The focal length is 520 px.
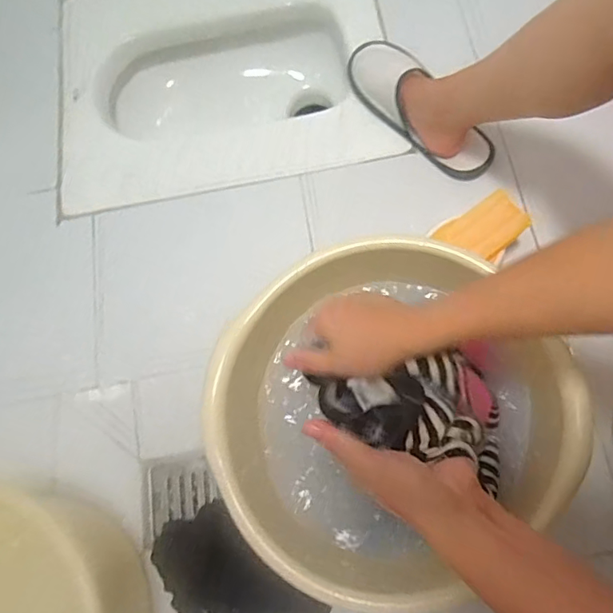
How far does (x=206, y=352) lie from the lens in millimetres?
727

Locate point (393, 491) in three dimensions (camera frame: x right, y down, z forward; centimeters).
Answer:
(5.8, 12.0, 34.3)

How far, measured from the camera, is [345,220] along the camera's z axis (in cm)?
73.5

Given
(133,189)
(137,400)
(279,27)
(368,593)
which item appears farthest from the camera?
(279,27)

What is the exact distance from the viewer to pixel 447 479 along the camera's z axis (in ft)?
1.15

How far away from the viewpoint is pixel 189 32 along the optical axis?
0.89 m

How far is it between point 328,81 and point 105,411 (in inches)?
26.38

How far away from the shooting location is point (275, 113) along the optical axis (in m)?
1.00

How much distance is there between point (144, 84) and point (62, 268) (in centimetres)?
34.8

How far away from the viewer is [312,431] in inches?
14.17

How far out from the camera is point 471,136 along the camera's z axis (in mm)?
707

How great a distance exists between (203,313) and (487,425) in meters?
0.41

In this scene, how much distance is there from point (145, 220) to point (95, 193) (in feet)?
0.32

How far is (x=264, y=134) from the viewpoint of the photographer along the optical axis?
78.4 centimetres

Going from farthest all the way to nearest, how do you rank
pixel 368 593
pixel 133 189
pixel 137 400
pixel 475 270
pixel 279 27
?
pixel 279 27 → pixel 133 189 → pixel 137 400 → pixel 475 270 → pixel 368 593

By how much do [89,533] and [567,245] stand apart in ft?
2.06

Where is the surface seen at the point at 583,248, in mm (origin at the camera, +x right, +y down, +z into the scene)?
(175, -37, 307)

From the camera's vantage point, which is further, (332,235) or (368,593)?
(332,235)

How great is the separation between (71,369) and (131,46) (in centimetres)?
53.0

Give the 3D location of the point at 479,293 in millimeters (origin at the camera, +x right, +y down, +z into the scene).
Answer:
(124, -9, 360)

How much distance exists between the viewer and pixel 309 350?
42.4cm

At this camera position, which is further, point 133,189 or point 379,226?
point 133,189
